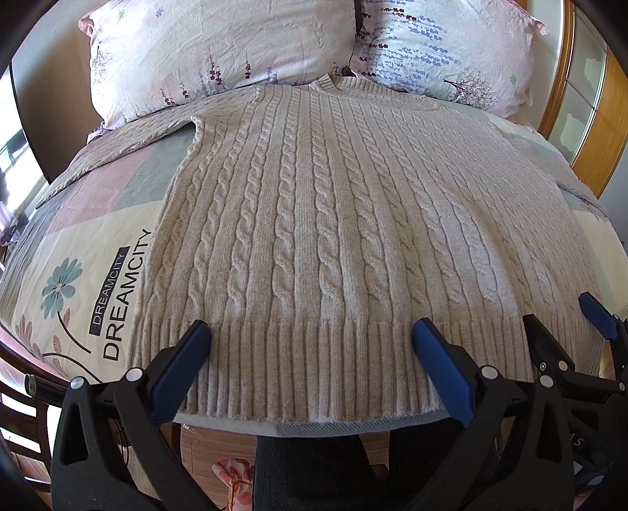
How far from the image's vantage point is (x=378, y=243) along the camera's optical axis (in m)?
0.126

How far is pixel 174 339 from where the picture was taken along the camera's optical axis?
9.3 centimetres

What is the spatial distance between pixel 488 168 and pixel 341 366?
0.266 m

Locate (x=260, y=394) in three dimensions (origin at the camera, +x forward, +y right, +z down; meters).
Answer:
(0.084, -0.020, 0.052)

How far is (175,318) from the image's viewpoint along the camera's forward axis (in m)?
0.098

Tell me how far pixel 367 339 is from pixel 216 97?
1.365 ft

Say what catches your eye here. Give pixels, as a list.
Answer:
- pastel patchwork-print bedspread [90,251]

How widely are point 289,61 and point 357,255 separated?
0.378 meters

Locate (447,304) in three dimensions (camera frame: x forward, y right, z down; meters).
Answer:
(0.106, 0.067, 0.020)

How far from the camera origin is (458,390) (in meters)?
0.060

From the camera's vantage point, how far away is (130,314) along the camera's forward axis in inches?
4.37

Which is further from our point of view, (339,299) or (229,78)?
(229,78)

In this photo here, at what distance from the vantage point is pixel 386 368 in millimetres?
91

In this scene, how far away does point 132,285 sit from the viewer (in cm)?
12.3

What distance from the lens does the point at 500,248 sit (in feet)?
0.446

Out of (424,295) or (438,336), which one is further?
(424,295)

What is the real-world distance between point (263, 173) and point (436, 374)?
0.520 feet
